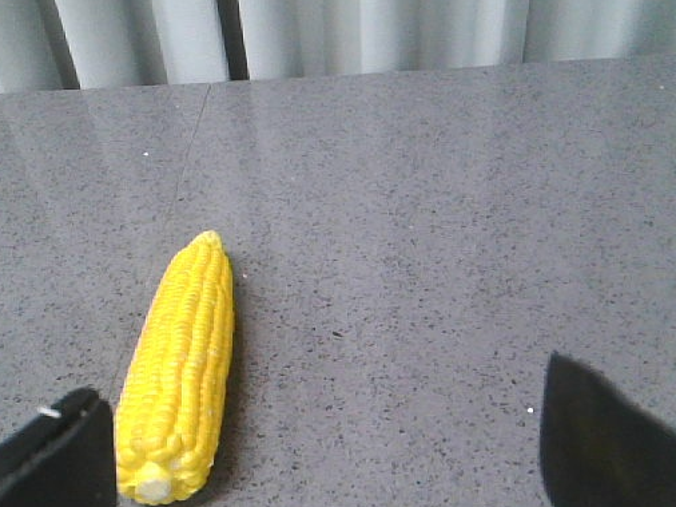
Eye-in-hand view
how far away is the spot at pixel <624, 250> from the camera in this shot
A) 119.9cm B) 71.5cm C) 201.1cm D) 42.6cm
D) 42.6cm

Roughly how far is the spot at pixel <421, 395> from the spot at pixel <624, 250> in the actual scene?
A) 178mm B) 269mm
A) 178mm

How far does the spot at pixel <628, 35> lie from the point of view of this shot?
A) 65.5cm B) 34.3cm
A) 65.5cm

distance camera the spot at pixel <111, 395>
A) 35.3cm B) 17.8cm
A) 35.3cm

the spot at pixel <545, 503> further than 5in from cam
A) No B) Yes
B) Yes

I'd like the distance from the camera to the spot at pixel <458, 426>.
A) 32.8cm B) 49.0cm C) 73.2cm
A) 32.8cm

